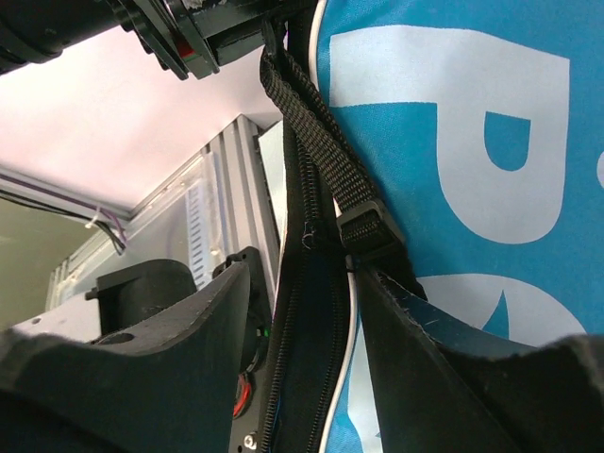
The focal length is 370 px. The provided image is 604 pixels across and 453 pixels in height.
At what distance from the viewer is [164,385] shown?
58 millimetres

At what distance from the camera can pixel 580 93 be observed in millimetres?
140

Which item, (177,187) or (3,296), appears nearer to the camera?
(177,187)

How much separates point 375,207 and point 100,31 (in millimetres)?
121

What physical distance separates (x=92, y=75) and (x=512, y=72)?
456 millimetres

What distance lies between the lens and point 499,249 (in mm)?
133

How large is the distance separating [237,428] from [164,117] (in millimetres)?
394

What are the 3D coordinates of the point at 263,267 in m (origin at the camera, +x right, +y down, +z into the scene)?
(-0.045, 0.041, 0.395)

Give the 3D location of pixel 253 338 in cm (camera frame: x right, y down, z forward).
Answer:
(-4.9, 10.2, 34.4)

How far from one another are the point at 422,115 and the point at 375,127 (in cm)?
1.7

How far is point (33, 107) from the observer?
0.445 m

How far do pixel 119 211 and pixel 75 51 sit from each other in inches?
10.91

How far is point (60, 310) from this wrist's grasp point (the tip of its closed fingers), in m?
0.215

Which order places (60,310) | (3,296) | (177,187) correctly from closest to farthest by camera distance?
1. (60,310)
2. (177,187)
3. (3,296)

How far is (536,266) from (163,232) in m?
0.507

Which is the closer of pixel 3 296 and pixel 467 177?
pixel 467 177

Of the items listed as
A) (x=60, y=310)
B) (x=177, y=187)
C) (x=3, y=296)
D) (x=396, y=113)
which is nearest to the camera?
(x=396, y=113)

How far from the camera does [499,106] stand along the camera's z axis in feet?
0.452

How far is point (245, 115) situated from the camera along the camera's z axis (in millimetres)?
523

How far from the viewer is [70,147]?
50.4cm

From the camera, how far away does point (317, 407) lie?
0.150 meters

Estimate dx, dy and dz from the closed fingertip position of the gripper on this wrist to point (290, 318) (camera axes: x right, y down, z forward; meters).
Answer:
(-0.005, 0.019, -0.001)

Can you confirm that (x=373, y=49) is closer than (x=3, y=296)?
Yes

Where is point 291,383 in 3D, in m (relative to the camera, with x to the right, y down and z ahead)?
(-0.006, 0.064, 0.152)

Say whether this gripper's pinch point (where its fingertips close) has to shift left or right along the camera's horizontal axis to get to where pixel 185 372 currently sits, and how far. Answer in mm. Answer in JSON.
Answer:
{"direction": "left", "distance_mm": 21}

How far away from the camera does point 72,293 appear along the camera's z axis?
68.1 cm

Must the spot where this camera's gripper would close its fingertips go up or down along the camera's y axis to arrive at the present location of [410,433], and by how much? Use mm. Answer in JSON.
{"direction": "down", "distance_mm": 25}
